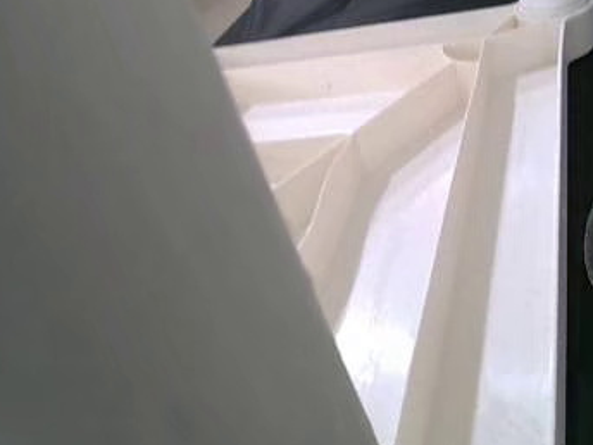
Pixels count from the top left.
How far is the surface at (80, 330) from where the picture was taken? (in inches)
2.5
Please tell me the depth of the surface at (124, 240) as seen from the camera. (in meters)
0.065
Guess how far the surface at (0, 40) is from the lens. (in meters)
0.057
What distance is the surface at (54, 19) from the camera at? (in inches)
2.3
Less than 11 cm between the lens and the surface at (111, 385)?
Yes
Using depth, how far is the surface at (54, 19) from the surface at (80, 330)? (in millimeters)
28
